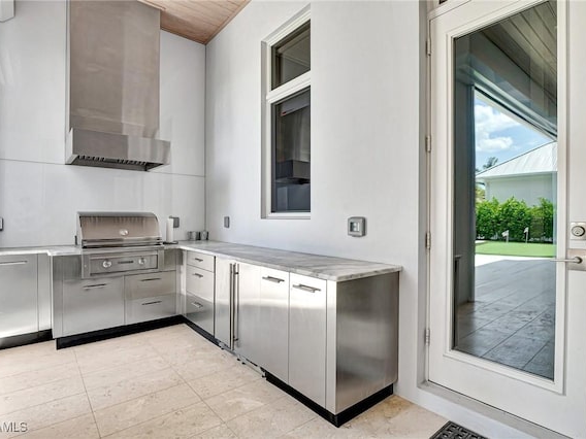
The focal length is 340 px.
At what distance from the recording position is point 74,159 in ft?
11.1

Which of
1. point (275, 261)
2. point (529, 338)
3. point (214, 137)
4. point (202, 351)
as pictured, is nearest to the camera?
point (529, 338)

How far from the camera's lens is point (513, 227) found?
189cm

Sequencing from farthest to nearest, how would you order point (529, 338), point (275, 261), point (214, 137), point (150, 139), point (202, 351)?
point (214, 137) → point (150, 139) → point (202, 351) → point (275, 261) → point (529, 338)

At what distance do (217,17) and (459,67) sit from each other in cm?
305

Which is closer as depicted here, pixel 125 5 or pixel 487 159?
pixel 487 159

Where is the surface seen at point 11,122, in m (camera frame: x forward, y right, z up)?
(3.25, -2.74, 0.95)

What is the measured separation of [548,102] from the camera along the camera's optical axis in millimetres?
1727

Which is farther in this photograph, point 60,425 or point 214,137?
point 214,137

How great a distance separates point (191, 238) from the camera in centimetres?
434

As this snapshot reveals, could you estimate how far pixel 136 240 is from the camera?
355cm

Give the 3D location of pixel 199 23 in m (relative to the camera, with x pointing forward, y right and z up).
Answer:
(4.07, -1.13, 2.38)

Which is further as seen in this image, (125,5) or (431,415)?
(125,5)

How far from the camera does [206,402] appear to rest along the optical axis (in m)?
2.13

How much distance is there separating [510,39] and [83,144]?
3393 mm

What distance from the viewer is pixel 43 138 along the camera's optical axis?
341cm

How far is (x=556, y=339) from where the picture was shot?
5.54ft

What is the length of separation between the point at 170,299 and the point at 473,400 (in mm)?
2875

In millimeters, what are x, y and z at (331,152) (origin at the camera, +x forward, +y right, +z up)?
(2675, 303, 532)

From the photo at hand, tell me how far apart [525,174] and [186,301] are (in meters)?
3.15

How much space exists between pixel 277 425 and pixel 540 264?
1651 mm

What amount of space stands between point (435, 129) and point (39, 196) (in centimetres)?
370

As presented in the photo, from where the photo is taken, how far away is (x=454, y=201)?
208 centimetres
